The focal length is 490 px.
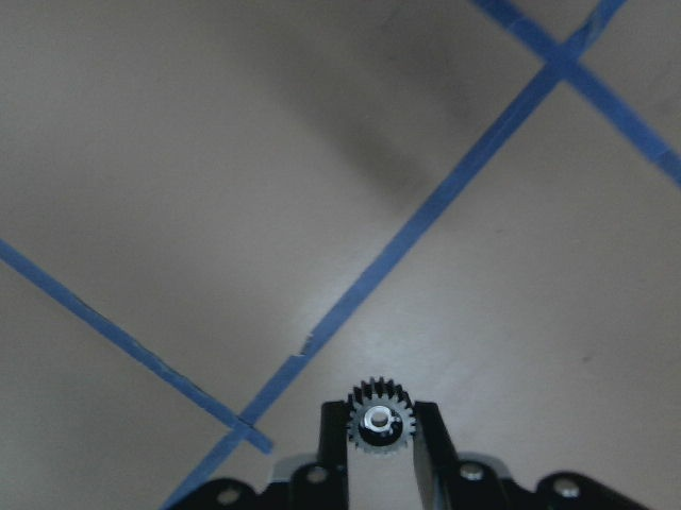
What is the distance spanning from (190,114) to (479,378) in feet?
0.629

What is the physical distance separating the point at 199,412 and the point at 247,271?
87 mm

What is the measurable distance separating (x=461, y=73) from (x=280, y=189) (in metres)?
0.097

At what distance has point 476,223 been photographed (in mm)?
233

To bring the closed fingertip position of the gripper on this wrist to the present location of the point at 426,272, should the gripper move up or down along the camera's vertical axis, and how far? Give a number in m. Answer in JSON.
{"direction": "up", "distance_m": 0.049}

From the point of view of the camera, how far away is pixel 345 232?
0.783 ft

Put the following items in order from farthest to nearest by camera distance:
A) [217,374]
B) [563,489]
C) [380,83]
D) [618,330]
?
[217,374]
[618,330]
[380,83]
[563,489]

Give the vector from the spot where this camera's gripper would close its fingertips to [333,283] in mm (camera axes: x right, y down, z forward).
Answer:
(-16, -44, 85)

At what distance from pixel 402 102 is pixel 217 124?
0.281 ft

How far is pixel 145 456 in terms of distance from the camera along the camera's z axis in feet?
0.920

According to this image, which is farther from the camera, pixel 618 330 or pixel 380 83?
pixel 618 330

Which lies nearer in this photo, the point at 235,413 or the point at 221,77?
the point at 221,77

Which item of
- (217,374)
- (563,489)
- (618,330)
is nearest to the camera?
(563,489)

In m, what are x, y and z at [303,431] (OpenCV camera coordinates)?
(-0.021, 0.096, 0.268)

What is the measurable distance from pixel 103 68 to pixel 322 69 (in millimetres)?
101

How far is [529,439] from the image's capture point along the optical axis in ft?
0.851

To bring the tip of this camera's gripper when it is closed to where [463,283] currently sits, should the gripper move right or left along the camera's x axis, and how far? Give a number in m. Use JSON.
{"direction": "right", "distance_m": 0.047}

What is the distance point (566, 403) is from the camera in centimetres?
25.3

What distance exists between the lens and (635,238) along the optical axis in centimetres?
22.9

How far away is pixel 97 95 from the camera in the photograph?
0.230 meters

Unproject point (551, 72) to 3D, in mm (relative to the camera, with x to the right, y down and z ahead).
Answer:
(90, -79, 214)

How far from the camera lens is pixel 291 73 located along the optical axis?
22.2 centimetres

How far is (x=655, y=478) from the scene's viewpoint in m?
0.260

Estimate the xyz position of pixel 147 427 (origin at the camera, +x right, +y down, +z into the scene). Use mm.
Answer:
(-109, 96, 275)

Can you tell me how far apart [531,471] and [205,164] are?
23.2cm

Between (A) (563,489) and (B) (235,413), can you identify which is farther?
(B) (235,413)

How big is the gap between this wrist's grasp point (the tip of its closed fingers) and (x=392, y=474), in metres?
0.128
